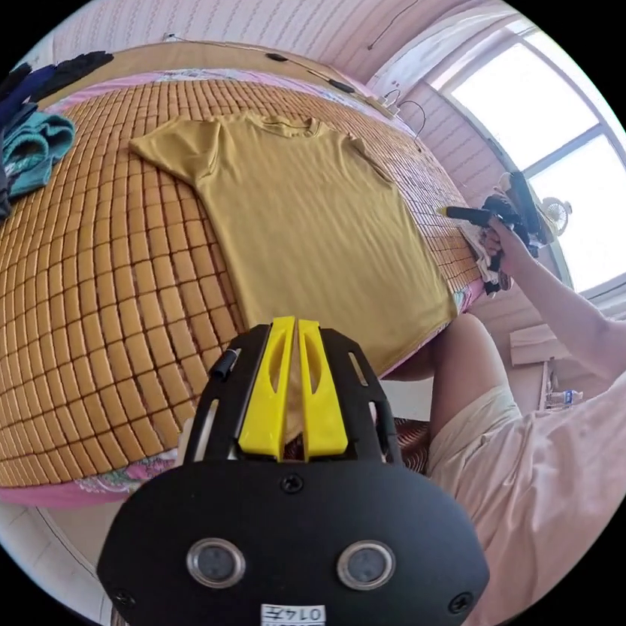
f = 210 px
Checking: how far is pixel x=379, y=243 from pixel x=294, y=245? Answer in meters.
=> Approx. 0.223 meters
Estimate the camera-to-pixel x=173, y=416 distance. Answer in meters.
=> Approx. 0.214 meters
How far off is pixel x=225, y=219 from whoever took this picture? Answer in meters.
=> Approx. 0.319 meters
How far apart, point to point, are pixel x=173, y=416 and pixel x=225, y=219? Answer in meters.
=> Approx. 0.312 meters
